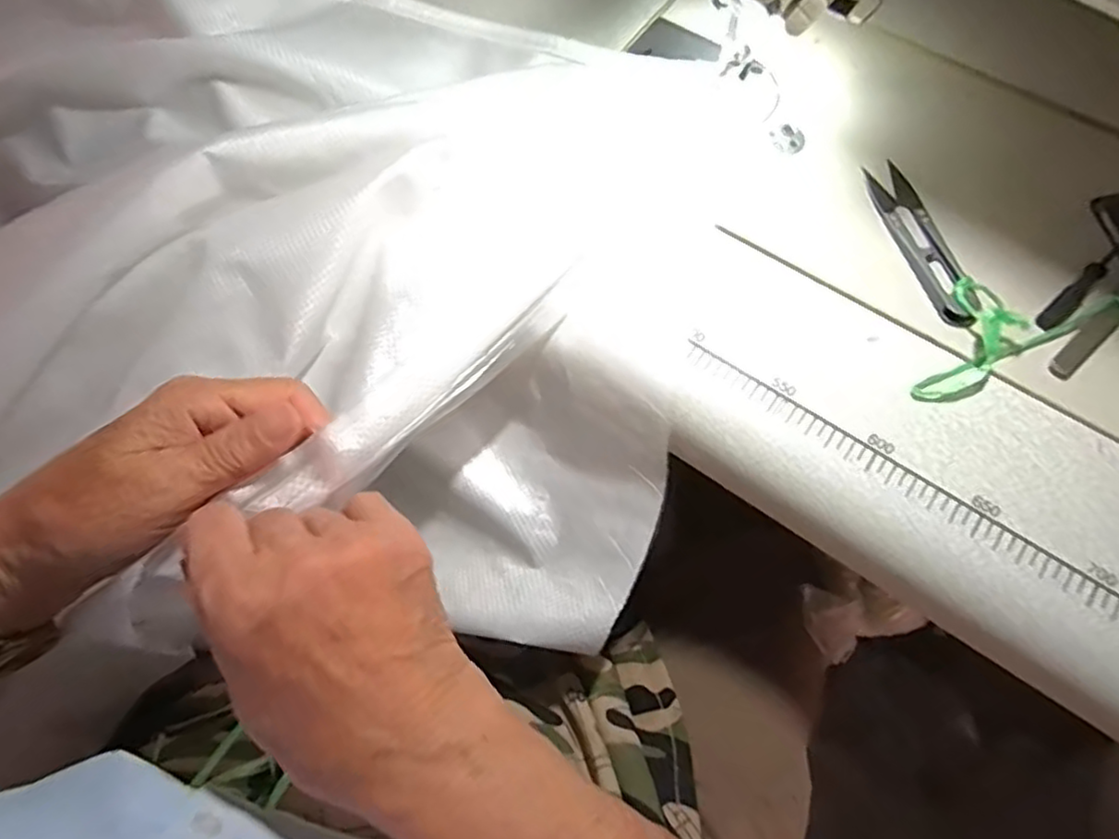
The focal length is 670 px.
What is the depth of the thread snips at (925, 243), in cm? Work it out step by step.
Endpoints: (867, 170), (962, 328)
True size ≈ 9.3 cm
Apparent size = √((962 - 867)² + (328 - 170)²) = 184 px
Depth = focal length × true size / apparent size = 670 × 9.3 / 184 = 33.9 cm
